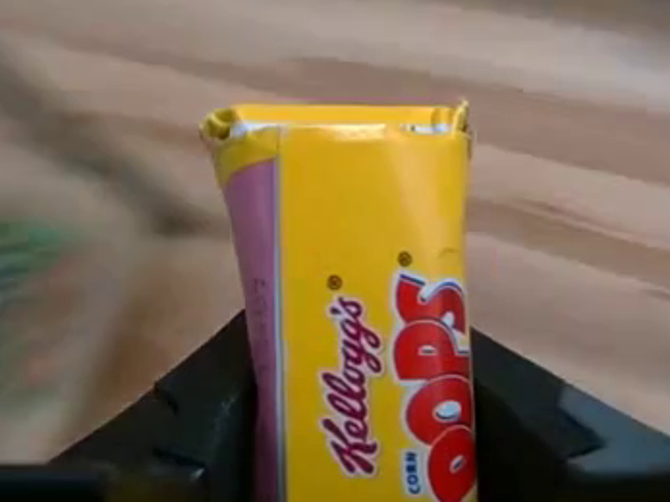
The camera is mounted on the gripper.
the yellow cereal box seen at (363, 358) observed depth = 2.8 in
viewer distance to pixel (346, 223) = 2.9 in
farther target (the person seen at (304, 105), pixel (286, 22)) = person not found
